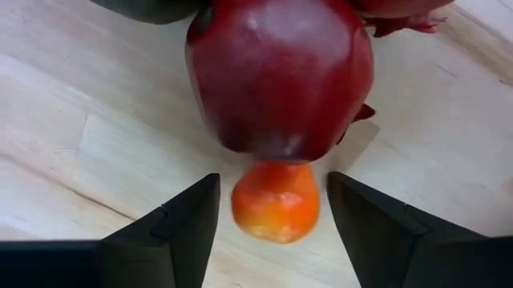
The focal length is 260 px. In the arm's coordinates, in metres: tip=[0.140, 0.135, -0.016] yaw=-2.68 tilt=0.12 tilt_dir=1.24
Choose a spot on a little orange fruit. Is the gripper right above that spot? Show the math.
Little orange fruit: pixel (276, 202)
Going straight down, the gripper lands at: (280, 187)
Error right in the image ≈ -0.002 m
Error up in the image ≈ 0.003 m
Image right, in the arm's axes = (cos(yaw), sin(yaw)) = (cos(-2.68), sin(-2.68)) = (-0.895, -0.445)
Image up, in the arm's axes = (-sin(yaw), cos(yaw)) = (0.445, -0.895)
Move = error right * image right + error up * image up = -0.002 * (-0.895, -0.445) + 0.003 * (0.445, -0.895) = (0.003, -0.002) m
Goal = tip + move = (0.140, 0.135) + (0.003, -0.002) = (0.143, 0.133) m
Distance to move = sqrt(0.003^2 + (-0.002)^2) = 0.004 m
Lined up (within 0.02 m)? 0.004 < 0.02, so yes
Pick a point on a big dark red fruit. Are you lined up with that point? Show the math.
Big dark red fruit: pixel (279, 76)
Going straight down, the gripper lands at: (280, 187)
Error right in the image ≈ -0.003 m
Error up in the image ≈ 0.053 m
Image right, in the arm's axes = (cos(yaw), sin(yaw)) = (cos(-2.68), sin(-2.68)) = (-0.895, -0.445)
Image up, in the arm's axes = (-sin(yaw), cos(yaw)) = (0.445, -0.895)
Move = error right * image right + error up * image up = -0.003 * (-0.895, -0.445) + 0.053 * (0.445, -0.895) = (0.026, -0.046) m
Goal = tip + move = (0.140, 0.135) + (0.026, -0.046) = (0.166, 0.089) m
Distance to move = sqrt(0.026^2 + (-0.046)^2) = 0.053 m
Lined up (within 0.02 m)? 0.053 >= 0.02, so no
